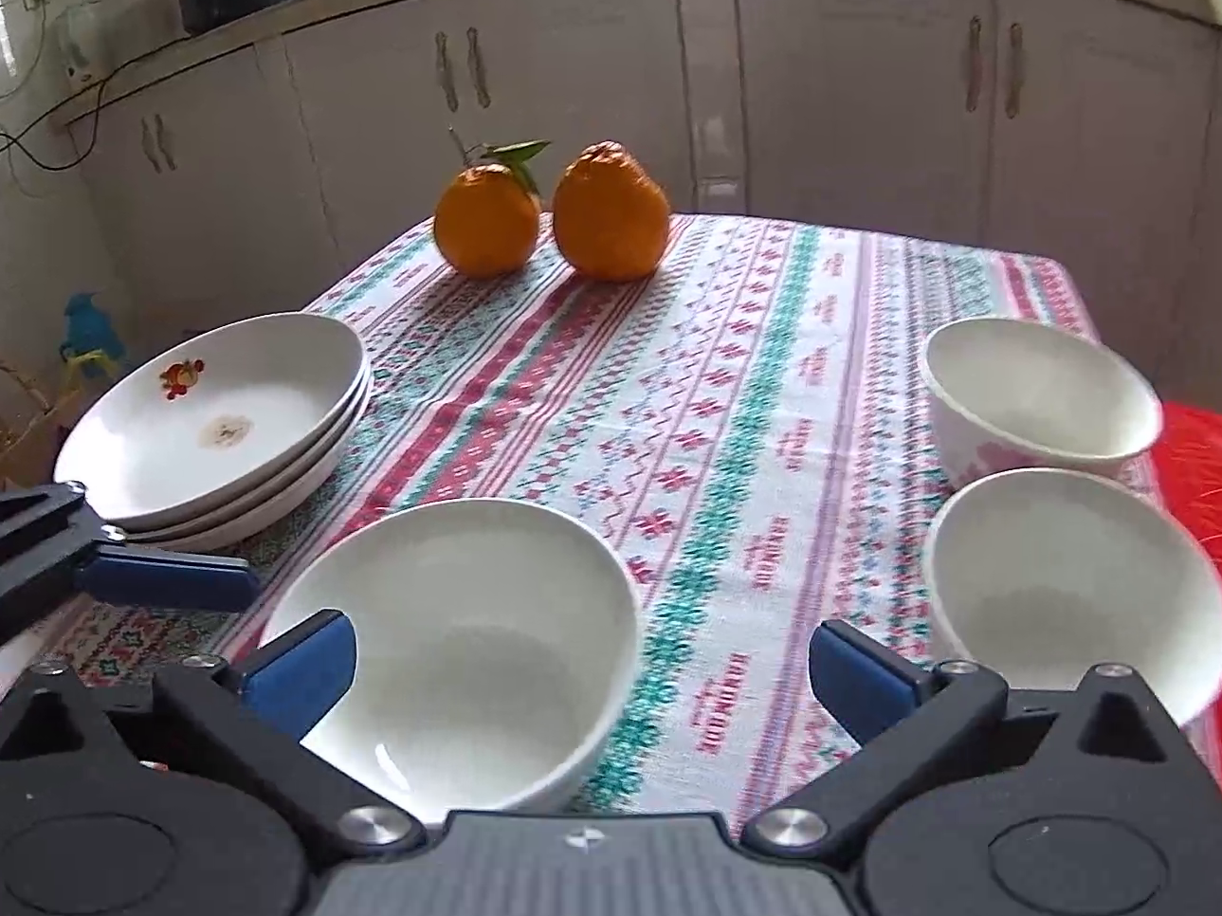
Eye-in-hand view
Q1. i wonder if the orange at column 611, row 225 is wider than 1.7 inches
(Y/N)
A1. Y

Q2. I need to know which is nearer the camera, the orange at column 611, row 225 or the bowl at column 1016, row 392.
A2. the bowl

